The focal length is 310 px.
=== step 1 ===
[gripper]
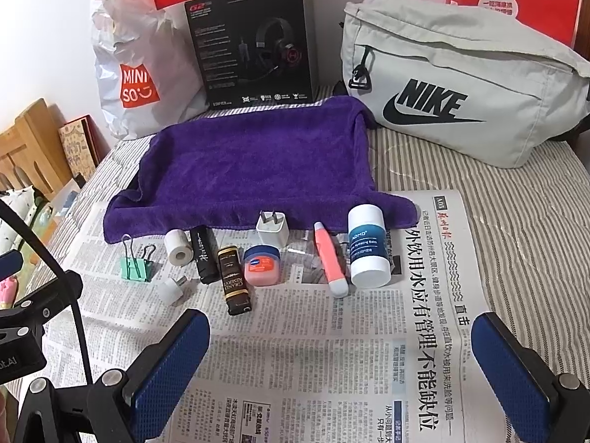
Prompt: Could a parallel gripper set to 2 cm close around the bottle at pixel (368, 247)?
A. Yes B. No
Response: B.

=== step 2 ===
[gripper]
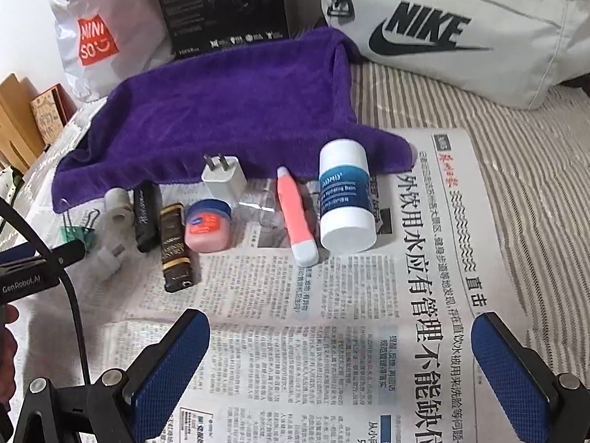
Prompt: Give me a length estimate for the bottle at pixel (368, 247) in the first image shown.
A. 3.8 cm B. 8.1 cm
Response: B.

